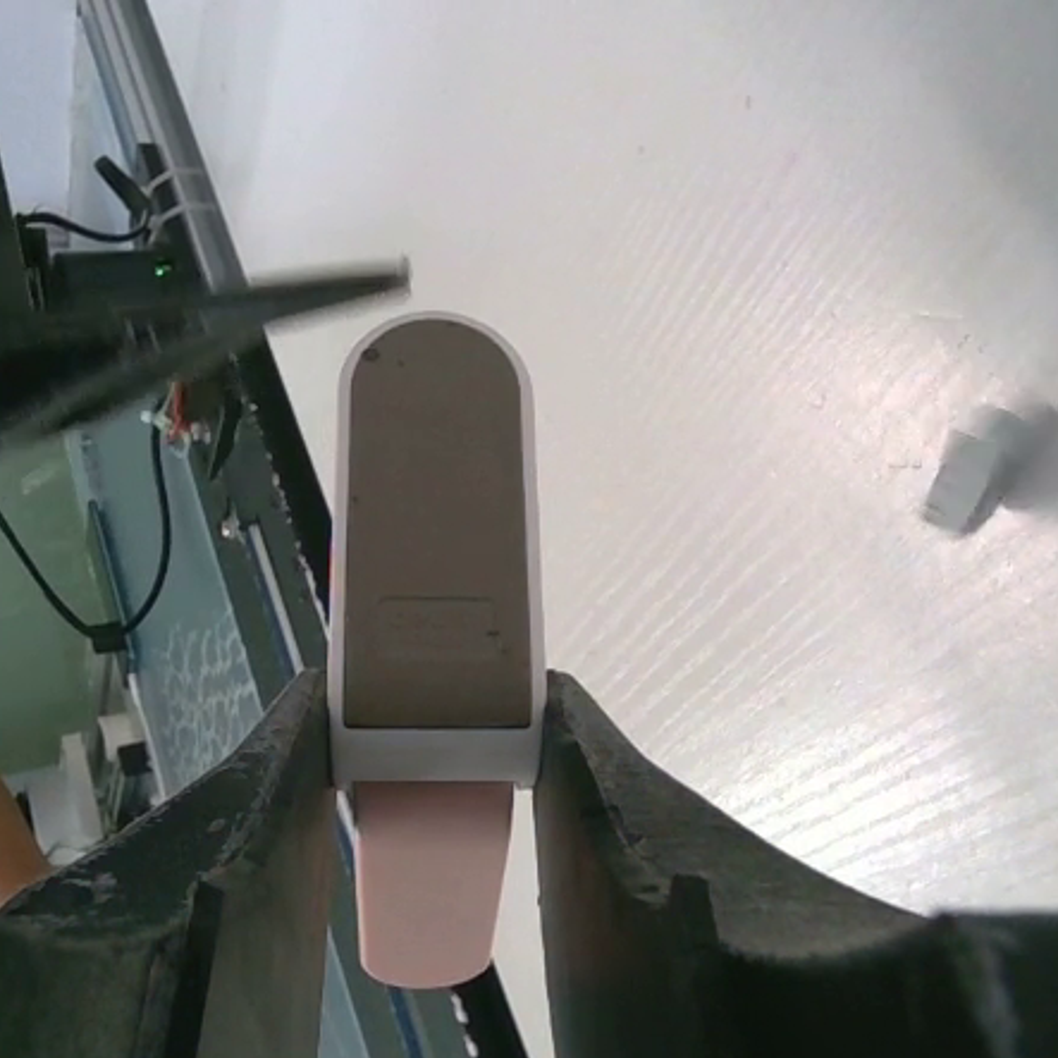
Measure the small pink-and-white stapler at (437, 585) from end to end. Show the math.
Real size ≈ 11.0 cm
Opposite edges: (437, 314), (437, 985)
Size in pixels = 985 - 314 = 671 px
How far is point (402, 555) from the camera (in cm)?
13.2
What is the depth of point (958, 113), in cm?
16.0
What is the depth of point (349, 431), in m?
0.14
